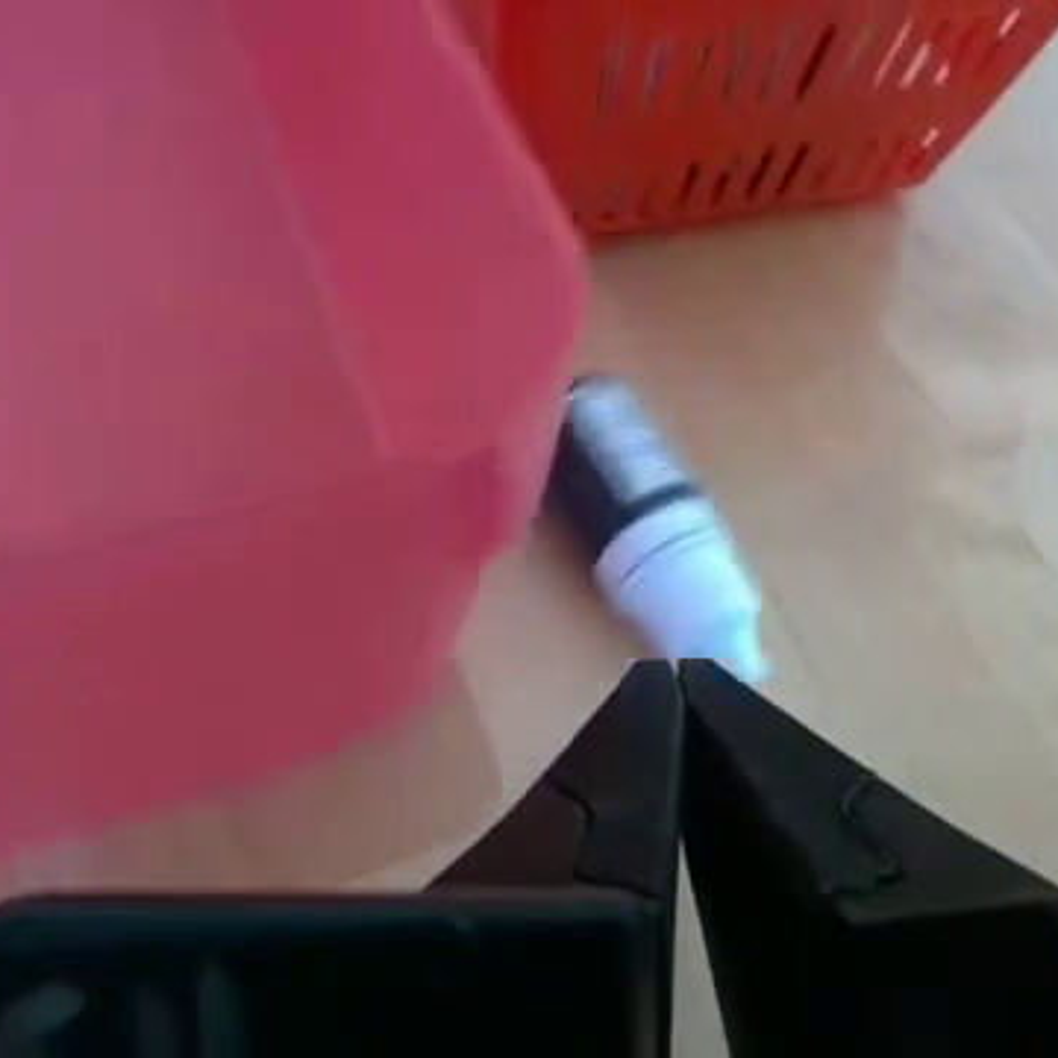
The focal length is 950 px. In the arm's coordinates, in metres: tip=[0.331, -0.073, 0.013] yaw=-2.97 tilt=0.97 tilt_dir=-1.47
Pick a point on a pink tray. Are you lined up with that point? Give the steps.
Pink tray: at (19, 442)
Spot straight below the gripper: (641, 765)
Error right in the image: about -0.094 m
Error up in the image: about 0.045 m
Image right, in the arm's axes = (cos(yaw), sin(yaw)) = (cos(-2.97), sin(-2.97)) = (-0.985, -0.171)
Image up, in the arm's axes = (-sin(yaw), cos(yaw)) = (0.171, -0.985)
Move = error right * image right + error up * image up = -0.094 * (-0.985, -0.171) + 0.045 * (0.171, -0.985) = (0.100, -0.028) m
New position = tip + move = (0.331, -0.073) + (0.100, -0.028) = (0.431, -0.101) m
Length of the move = sqrt(0.100^2 + (-0.028)^2) = 0.104 m
Lined up (within 0.02 m)? 0.104 >= 0.02, so no
